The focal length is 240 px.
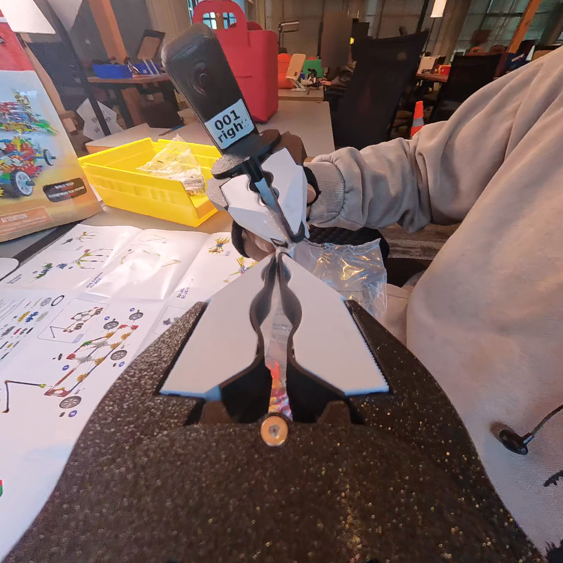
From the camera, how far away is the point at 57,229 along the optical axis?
491 mm

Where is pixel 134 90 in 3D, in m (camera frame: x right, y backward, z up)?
(-1.634, -2.619, 2.118)

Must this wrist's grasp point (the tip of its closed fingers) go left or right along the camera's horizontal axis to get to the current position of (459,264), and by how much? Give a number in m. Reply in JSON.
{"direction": "right", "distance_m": 0.180}

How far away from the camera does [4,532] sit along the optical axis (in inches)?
6.86

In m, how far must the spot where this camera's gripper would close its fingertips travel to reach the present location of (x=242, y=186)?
0.073

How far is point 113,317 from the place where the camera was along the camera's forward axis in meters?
0.322

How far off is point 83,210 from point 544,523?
75.1cm

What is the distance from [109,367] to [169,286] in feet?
0.443

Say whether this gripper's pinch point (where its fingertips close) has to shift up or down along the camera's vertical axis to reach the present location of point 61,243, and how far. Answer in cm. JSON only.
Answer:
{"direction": "up", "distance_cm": 5.8}

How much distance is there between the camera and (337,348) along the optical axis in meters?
0.076

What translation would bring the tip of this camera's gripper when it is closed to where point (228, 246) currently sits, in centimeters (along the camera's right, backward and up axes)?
(-9.9, -28.6, 5.1)

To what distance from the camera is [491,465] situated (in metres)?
0.162

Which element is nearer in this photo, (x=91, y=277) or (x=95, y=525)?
(x=95, y=525)

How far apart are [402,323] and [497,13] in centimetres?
771.5

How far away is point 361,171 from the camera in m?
0.316

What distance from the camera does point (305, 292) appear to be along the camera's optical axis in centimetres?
10.2

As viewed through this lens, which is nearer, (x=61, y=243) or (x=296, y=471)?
(x=296, y=471)

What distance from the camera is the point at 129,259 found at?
1.336 ft

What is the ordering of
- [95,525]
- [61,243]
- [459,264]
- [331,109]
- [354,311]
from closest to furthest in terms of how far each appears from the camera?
[95,525] → [354,311] → [459,264] → [61,243] → [331,109]

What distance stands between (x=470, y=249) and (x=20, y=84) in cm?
69.5

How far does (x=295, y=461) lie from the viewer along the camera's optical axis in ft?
0.156

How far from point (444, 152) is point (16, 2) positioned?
33.80 inches

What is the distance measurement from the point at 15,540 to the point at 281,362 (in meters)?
0.239

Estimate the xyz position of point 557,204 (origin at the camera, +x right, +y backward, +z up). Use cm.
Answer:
(21.9, -18.8, 6.1)

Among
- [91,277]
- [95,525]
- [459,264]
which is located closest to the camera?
[95,525]

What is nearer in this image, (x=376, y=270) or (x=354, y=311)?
(x=354, y=311)

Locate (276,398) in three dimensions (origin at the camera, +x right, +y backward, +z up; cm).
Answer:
(-0.5, -24.9, -12.3)
